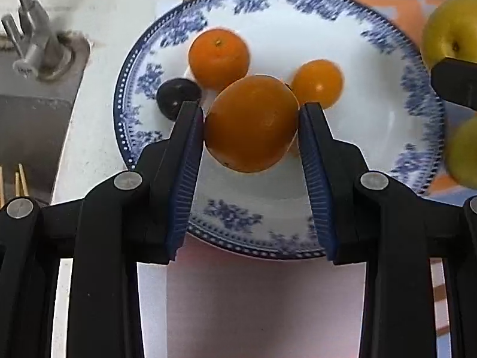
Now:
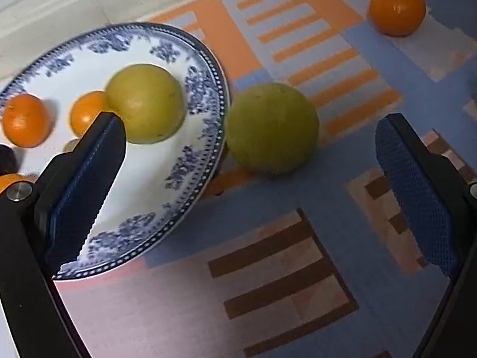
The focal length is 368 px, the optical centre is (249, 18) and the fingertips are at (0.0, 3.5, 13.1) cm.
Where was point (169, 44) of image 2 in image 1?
[384, 35]
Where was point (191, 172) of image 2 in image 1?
[417, 171]
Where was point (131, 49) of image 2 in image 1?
[338, 22]
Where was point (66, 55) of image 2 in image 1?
out of view
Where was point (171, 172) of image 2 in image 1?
[395, 166]
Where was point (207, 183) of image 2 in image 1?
[431, 184]
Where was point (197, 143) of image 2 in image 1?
[420, 145]
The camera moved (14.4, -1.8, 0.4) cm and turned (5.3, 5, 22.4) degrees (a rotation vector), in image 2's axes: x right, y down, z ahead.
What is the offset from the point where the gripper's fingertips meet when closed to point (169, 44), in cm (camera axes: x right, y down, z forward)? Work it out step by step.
Match in image 1: (384, 35)
Lens distortion: small
Without the rotation = (384, 35) rotated by (-5.3, -5, -22.4) degrees = (352, 22)
Shift in x = 352 - 169 = 183 px
Pixels from centre = 352 - 249 = 103 px
Depth = (focal length * move right - pixels from centre * move ahead) / shift = (368 * 14.4 - 103 * 0.4) / 183 = (5299.2 - 41.2) / 183 = 5258 / 183 = 28.7 cm
Right of the camera ≈ -6.4 cm
Down from the camera ≈ 2.0 cm
Offset = (right, down, depth) - fingertips = (-6.4, 2.0, 28.7) - (0.0, 3.5, 13.1) = (-6.4, -1.5, 15.6) cm
Between the fingers? no
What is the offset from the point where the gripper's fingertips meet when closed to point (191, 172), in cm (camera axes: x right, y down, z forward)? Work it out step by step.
Match in image 1: (417, 171)
Lens distortion: too large to triangulate
Depth ≈ 18.5 cm
Right of the camera ≈ -3.1 cm
Down from the camera ≈ 8.3 cm
Offset = (right, down, depth) - fingertips = (-3.1, 8.3, 18.5) - (0.0, 3.5, 13.1) = (-3.1, 4.8, 5.4) cm
Between the fingers? no
